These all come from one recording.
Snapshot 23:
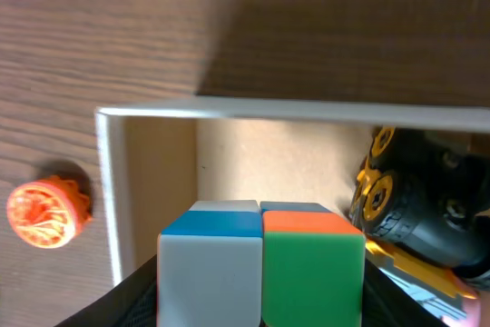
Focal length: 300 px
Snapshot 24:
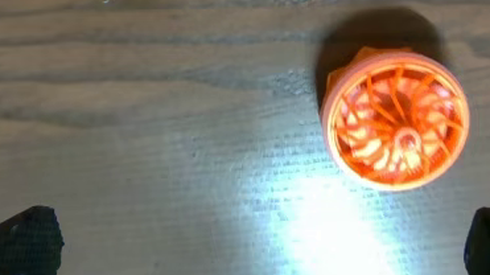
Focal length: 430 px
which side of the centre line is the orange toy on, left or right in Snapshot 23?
left
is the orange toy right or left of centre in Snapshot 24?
right
